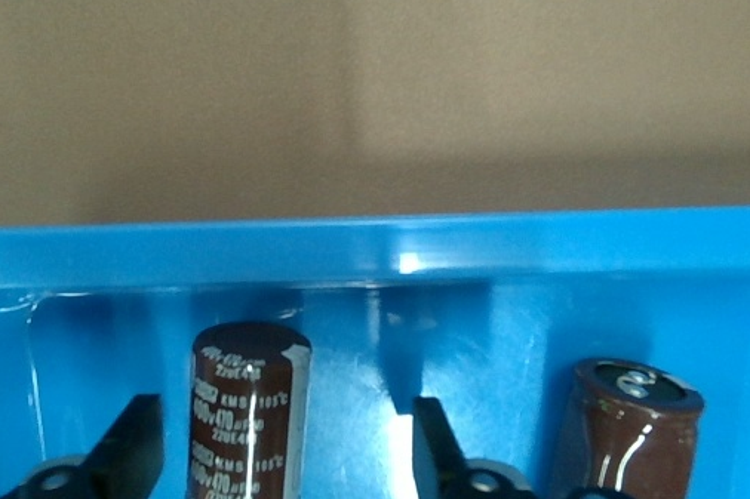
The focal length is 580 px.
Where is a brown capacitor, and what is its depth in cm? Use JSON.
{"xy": [246, 431], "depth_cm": 13.1}
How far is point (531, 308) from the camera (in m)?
0.16
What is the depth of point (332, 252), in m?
0.12
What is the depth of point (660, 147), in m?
0.15
